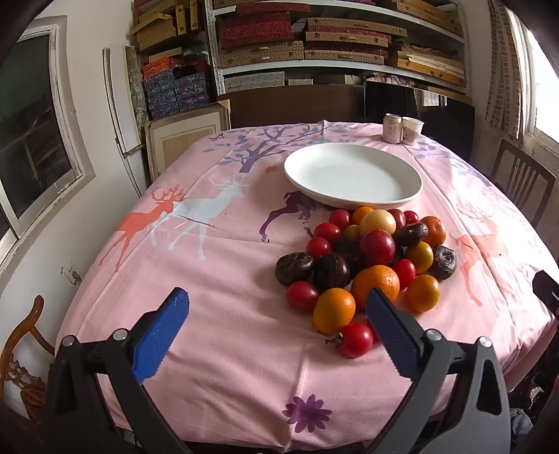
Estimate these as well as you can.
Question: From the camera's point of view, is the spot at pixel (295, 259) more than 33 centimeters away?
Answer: no

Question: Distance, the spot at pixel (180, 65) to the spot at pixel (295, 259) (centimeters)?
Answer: 174.7 centimeters

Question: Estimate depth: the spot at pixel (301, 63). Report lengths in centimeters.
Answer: 103.6 centimeters

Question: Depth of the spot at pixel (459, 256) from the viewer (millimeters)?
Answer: 210 millimeters

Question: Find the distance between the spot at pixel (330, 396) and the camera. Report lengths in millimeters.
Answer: 118 millimeters

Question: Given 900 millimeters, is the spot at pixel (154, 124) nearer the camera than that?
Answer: no

